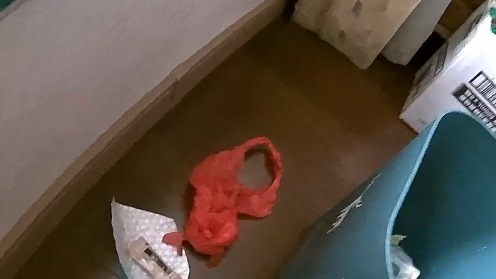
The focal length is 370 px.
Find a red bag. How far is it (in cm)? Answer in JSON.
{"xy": [228, 201], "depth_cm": 46.6}
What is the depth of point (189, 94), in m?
0.537
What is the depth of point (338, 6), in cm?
56.6
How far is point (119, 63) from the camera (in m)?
0.341
